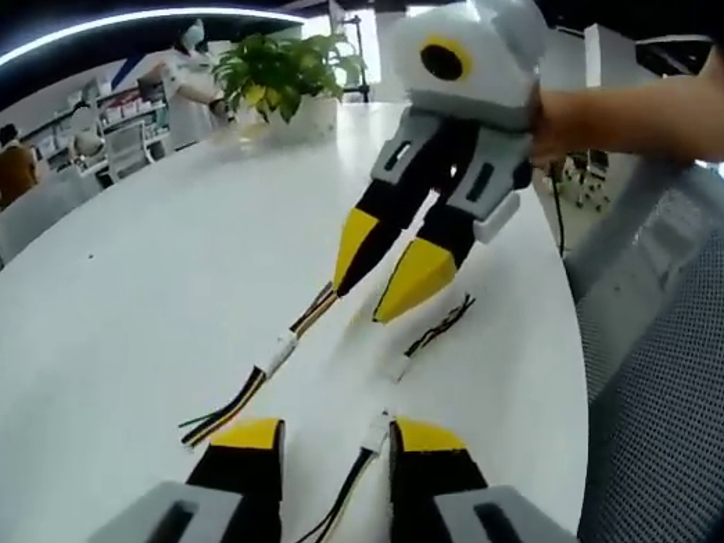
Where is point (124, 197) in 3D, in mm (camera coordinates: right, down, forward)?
(-590, -196, 541)

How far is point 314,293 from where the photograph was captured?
22.8 centimetres

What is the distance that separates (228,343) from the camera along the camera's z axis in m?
0.187

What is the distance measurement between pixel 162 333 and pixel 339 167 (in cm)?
39.8

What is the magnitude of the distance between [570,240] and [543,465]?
7.883ft

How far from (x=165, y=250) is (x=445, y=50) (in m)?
0.347

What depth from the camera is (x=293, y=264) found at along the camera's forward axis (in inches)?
10.26

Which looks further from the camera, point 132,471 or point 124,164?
point 124,164

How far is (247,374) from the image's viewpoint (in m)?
0.167

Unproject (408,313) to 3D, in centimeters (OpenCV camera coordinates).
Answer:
(3.4, 3.0, 20.9)

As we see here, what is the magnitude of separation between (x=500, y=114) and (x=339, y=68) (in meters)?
0.676

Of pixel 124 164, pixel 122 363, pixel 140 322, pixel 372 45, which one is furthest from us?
pixel 372 45

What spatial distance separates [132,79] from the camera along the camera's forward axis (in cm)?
318.1

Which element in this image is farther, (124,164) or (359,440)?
(124,164)

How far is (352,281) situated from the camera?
0.166 meters

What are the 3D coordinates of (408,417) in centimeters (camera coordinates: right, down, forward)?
(2.6, 7.8, 14.4)

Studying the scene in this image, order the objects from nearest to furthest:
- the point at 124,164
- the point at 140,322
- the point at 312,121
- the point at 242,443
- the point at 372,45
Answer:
the point at 242,443 < the point at 140,322 < the point at 312,121 < the point at 124,164 < the point at 372,45

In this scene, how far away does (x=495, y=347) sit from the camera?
17.9 cm

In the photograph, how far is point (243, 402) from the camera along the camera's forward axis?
14.9 cm

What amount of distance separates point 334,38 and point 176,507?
2.620 ft

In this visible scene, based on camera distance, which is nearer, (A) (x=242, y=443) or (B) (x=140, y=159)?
(A) (x=242, y=443)

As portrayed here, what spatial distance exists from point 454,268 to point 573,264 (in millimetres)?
201

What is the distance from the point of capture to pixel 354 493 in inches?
4.34
